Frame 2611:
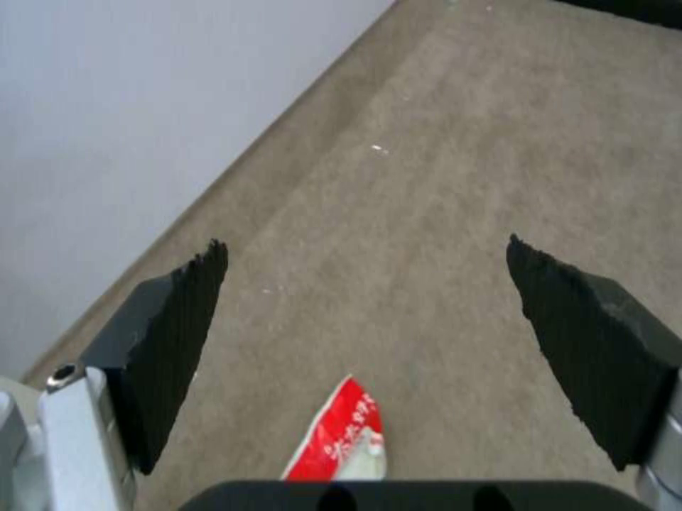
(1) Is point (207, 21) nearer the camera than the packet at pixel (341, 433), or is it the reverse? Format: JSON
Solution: {"estimate": "packet at pixel (341, 433)"}
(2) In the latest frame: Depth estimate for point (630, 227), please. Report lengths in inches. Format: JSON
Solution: {"estimate_in": 22.4}
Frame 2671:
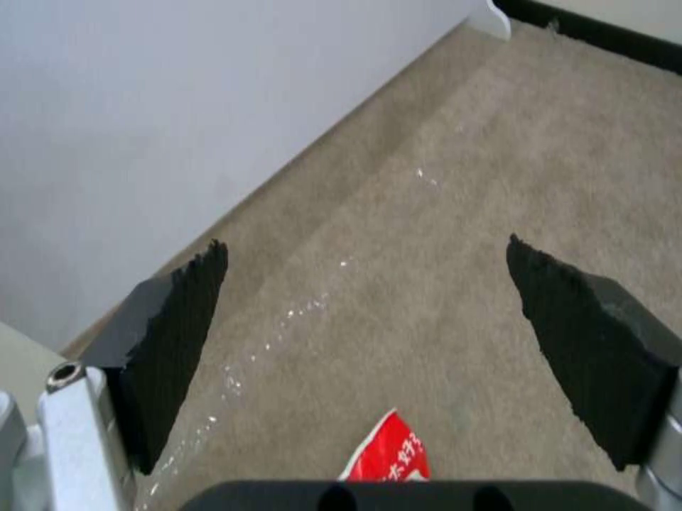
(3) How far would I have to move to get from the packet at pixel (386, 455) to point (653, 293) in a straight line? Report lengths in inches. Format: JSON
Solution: {"estimate_in": 18.6}
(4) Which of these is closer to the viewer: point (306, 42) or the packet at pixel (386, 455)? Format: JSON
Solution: {"estimate": "packet at pixel (386, 455)"}
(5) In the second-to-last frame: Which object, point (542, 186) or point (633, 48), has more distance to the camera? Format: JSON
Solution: {"estimate": "point (633, 48)"}
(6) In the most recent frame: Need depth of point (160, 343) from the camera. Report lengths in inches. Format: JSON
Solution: {"estimate_in": 3.3}
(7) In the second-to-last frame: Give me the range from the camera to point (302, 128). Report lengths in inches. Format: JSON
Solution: {"estimate_in": 30.6}
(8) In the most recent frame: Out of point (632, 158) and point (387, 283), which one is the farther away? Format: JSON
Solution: {"estimate": "point (632, 158)"}
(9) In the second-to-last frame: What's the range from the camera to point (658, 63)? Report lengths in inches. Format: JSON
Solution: {"estimate_in": 30.7}
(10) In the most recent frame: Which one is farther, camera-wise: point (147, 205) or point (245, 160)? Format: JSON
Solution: {"estimate": "point (245, 160)"}
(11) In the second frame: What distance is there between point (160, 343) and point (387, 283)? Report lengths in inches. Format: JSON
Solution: {"estimate_in": 19.8}
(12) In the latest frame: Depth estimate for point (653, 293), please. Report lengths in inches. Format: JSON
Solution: {"estimate_in": 21.3}
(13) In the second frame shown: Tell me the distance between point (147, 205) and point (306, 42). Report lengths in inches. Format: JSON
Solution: {"estimate_in": 13.5}
